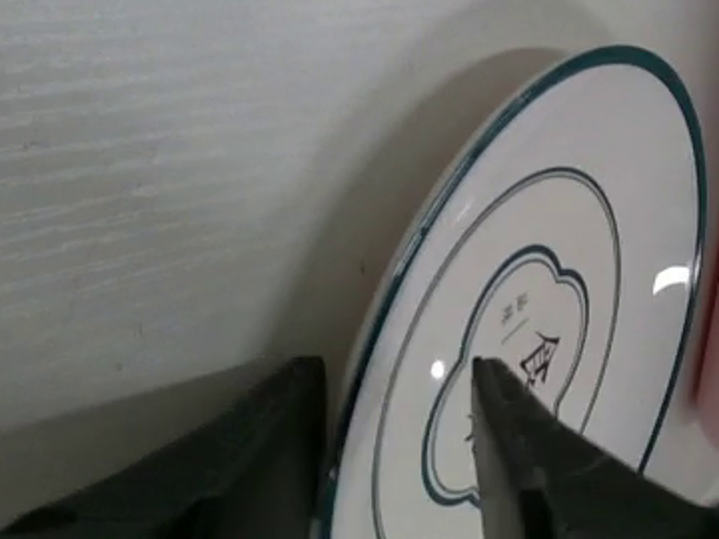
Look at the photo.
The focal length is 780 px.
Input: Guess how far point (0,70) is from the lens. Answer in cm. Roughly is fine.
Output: 10 centimetres.
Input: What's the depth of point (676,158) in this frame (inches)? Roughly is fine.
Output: 9 inches.
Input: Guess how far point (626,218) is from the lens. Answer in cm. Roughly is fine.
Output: 22 centimetres.
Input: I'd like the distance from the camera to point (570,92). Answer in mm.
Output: 171 millimetres.
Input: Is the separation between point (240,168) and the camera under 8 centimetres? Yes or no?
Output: No.
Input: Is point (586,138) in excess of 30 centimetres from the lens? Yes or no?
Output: No.
